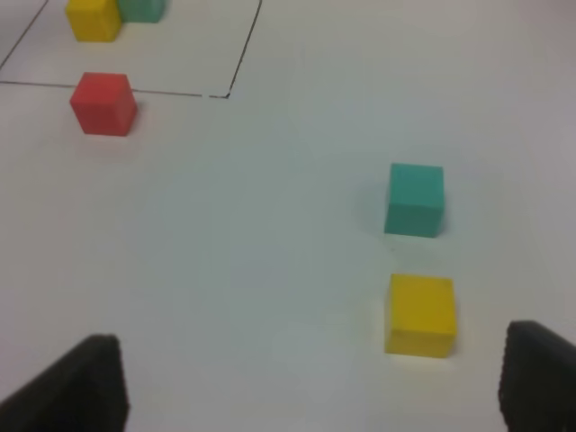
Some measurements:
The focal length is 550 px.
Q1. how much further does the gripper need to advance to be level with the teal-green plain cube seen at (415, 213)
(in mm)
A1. 275 millimeters

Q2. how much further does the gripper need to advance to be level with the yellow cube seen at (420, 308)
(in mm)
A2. 198 millimeters

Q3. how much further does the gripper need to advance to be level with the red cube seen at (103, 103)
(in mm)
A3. 385 millimeters

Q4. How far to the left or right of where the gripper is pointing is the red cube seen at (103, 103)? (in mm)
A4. Left: 153 millimeters

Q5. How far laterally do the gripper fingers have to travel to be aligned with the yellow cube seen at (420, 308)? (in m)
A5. Right: 0.087 meters

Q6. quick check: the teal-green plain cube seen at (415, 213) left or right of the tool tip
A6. Right

